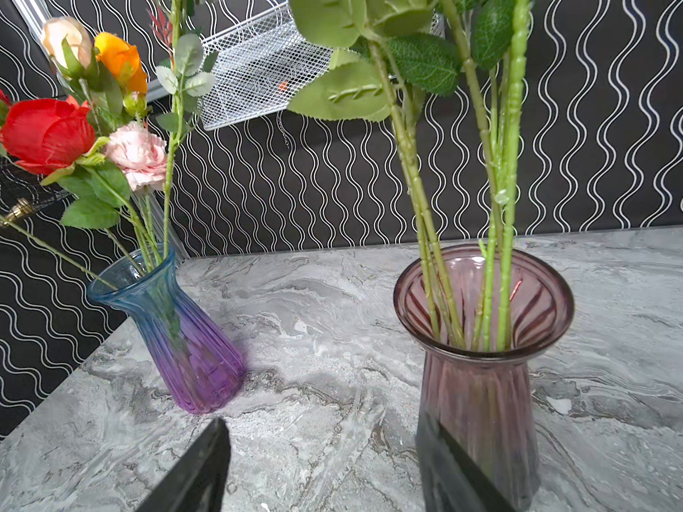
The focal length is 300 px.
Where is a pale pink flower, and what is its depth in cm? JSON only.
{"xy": [136, 148], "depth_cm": 32.3}
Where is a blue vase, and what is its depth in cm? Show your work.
Position in the image: (199, 361)
Endpoints: (118, 260), (232, 396)
Size in pixels = √((232 − 118)² + (396 − 260)²) = 177 px
Physical size ≈ 23.2 cm
Depth = focal length × physical size ÷ size in pixels = 300 × 23.2 ÷ 177 = 39.3 cm
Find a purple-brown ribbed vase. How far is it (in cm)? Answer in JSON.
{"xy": [477, 393], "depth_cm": 18.9}
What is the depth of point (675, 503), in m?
0.24
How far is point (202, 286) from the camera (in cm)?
72.8
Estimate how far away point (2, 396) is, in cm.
55.8
